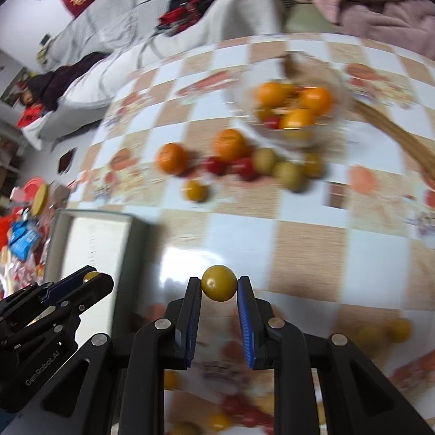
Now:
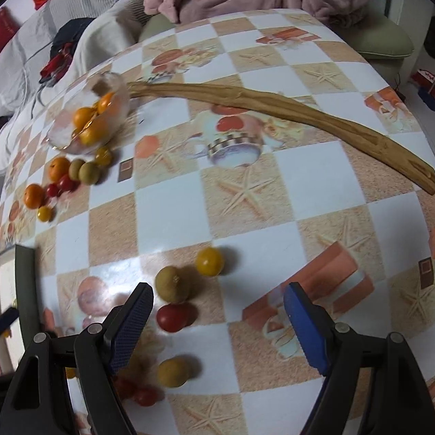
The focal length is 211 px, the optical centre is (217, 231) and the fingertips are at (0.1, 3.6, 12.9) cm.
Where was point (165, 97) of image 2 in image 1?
[374, 127]
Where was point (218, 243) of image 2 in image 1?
[403, 314]
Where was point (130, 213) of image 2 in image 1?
[337, 252]
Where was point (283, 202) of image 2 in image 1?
out of view
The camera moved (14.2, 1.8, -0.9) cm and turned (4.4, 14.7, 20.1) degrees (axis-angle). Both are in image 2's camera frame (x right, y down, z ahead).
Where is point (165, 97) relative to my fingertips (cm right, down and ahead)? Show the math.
In image 1: (374, 127)
Lens distortion: too large to triangulate
Depth ~ 21.2 cm
Right of the camera ~ -6.4 cm
Down from the camera ~ -16.1 cm
Offset = (right, down, depth) - fingertips = (-6.4, -16.1, 21.2) - (0.1, 3.6, 12.9) = (-6.5, -19.7, 8.3) cm
Would closing now pinch that exact spot? no
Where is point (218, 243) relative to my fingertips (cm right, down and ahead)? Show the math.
In image 1: (403, 314)
Lens distortion: too large to triangulate
Depth ~ 16.0 cm
Right of the camera = (x - centre x) * depth / focal length = (218 - 217) * 16.0 / 211 = 0.1 cm
Down from the camera = (y - centre y) * depth / focal length = (243 - 231) * 16.0 / 211 = 0.9 cm
Offset = (right, down, depth) - fingertips = (0.1, 0.9, 16.0) - (0.1, 3.6, 12.9) = (0.0, -2.7, 3.1) cm
Would closing now pinch that exact spot? no
